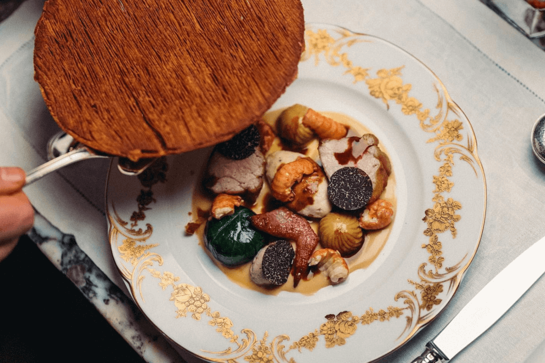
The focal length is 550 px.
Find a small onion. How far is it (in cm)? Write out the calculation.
Pixel: (340, 233)
Edges: (320, 220), (361, 245)
Size in pixels = √((361 - 320)² + (245 - 220)²) = 48 px
Physical size ≈ 3.4 cm
Depth = focal length × physical size / size in pixels = 550 × 3.4 / 48 = 39.0 cm
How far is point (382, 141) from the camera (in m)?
0.419
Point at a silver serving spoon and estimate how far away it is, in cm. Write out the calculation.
Pixel: (76, 153)
Edges: (26, 173), (154, 160)
Size in pixels = √((154 - 26)² + (173 - 160)²) = 129 px
Physical size ≈ 7.9 cm
Depth = focal length × physical size / size in pixels = 550 × 7.9 / 129 = 33.7 cm
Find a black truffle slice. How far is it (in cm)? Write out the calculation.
Pixel: (349, 188)
Edges: (327, 187), (372, 189)
Size in pixels = √((372 - 327)² + (189 - 187)²) = 45 px
Physical size ≈ 3.2 cm
Depth = focal length × physical size / size in pixels = 550 × 3.2 / 45 = 39.1 cm
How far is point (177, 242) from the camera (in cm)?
40.6
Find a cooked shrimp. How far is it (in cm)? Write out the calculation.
Pixel: (290, 178)
Edges: (273, 196), (308, 159)
Size in pixels = √((308 - 273)² + (196 - 159)²) = 51 px
Physical size ≈ 3.6 cm
Depth = focal length × physical size / size in pixels = 550 × 3.6 / 51 = 38.8 cm
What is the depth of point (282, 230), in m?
0.391
